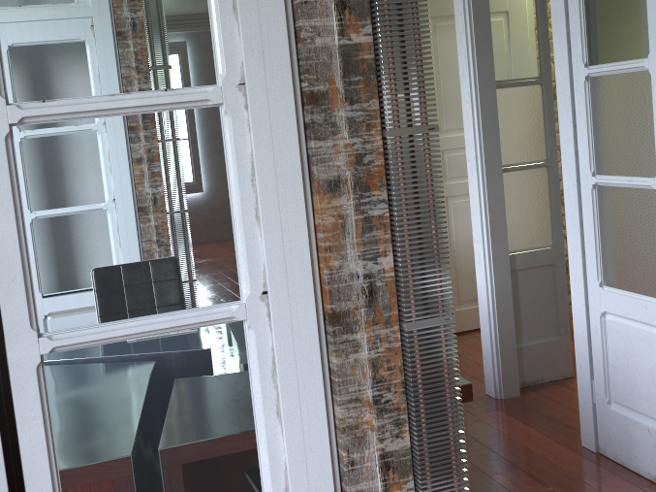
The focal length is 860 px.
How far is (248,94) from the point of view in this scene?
1.66 metres

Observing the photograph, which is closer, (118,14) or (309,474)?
(118,14)

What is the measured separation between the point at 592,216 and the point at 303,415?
2120 millimetres

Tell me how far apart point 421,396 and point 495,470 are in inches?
78.7

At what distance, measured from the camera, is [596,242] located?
139 inches

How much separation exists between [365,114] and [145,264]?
0.53 metres

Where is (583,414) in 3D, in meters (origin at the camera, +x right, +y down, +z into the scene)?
(1.09, 0.72, 3.77)

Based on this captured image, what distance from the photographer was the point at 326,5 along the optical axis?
1677 mm

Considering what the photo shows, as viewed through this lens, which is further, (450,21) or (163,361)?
(450,21)

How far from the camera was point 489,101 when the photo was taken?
4268 mm

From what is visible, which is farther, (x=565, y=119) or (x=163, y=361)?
(x=565, y=119)

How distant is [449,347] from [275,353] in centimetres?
37

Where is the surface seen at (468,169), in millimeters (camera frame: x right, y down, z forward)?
(715, -391, 4394)

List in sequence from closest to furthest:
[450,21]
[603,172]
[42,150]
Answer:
[42,150] < [603,172] < [450,21]

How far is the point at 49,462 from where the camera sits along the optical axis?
5.33 ft

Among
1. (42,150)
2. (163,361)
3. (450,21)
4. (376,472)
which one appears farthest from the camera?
(450,21)

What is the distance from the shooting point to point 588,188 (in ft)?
11.5

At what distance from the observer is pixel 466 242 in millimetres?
5732

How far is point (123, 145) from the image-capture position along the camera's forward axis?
1.61 meters

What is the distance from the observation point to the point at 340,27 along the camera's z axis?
1693 mm

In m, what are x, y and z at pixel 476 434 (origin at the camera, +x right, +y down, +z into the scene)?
(0.68, 0.87, 4.05)

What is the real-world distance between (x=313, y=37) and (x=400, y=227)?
42 centimetres

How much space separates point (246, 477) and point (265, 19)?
0.92 m
